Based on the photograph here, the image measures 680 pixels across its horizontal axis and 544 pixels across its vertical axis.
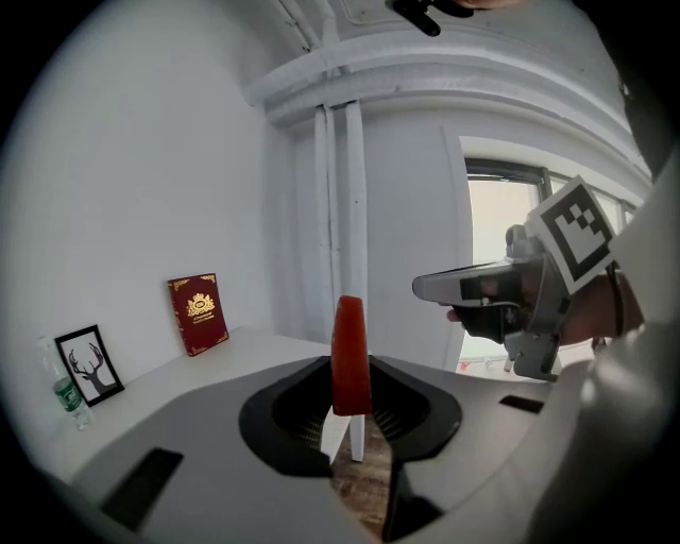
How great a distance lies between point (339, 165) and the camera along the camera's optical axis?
77.9 centimetres

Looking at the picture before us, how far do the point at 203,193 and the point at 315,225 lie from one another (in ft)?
2.278

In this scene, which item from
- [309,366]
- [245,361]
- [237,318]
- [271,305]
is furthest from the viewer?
[271,305]

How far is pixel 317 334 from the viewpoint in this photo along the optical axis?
1202 millimetres

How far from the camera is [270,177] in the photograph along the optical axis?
0.835 metres

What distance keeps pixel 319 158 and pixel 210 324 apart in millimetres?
958

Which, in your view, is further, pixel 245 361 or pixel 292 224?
pixel 292 224

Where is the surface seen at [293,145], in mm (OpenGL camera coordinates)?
(-379, 993, -1004)

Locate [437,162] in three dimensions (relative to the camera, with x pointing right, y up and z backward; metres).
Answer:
(0.558, 0.666, -0.753)

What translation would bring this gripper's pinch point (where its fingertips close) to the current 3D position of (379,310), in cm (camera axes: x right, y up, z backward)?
(22.9, -18.5, -89.0)

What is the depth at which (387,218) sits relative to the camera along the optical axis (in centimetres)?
90.1

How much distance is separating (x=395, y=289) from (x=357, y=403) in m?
0.936

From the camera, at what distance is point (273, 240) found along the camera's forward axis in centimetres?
89.6

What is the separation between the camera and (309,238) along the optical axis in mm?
1102

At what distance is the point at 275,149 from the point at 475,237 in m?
1.555

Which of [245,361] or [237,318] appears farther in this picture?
[237,318]

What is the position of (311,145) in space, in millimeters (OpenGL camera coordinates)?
(-229, 949, -976)

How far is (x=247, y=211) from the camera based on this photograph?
0.705 meters

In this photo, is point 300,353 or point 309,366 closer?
point 309,366

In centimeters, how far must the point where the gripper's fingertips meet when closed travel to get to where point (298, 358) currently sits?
43.5

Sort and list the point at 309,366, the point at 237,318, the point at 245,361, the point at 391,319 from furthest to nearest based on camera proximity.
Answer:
the point at 391,319
the point at 237,318
the point at 245,361
the point at 309,366

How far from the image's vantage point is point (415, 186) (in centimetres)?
82.0

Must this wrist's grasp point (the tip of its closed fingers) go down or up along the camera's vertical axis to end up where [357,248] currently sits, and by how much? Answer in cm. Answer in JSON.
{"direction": "up", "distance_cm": 18.3}

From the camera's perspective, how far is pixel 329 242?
32.95 inches

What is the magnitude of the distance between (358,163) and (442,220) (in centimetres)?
56.3

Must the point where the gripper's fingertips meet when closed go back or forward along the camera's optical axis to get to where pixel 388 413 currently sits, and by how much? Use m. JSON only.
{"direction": "back", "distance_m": 0.040}

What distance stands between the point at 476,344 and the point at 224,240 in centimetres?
188.7
